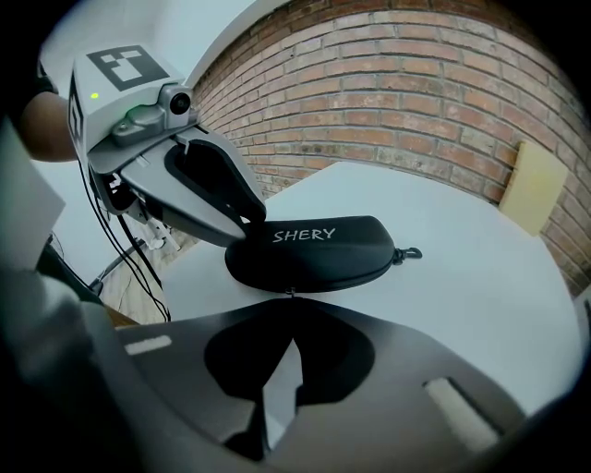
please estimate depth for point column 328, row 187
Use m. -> 0.309 metres
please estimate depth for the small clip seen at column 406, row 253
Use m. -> 0.139 metres
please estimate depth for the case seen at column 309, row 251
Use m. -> 0.114 metres
